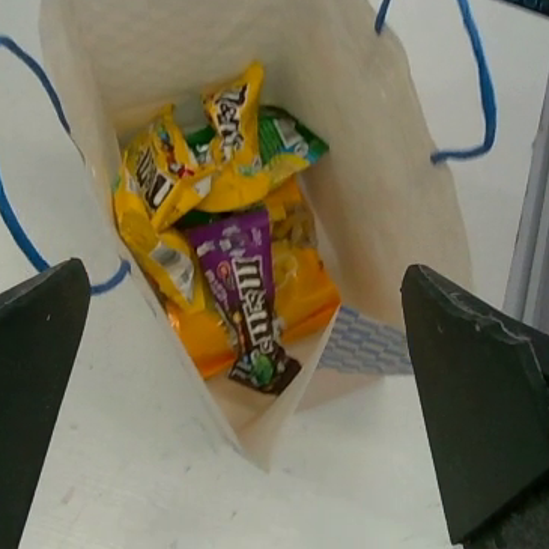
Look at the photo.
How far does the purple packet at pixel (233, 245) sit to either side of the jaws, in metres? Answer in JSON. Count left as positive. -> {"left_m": 0.021}
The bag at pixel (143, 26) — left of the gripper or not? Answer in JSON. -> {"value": true}
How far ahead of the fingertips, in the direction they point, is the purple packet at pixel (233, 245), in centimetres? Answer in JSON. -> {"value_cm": 17.3}
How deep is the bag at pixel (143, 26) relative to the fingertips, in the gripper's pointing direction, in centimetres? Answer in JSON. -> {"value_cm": 23.6}
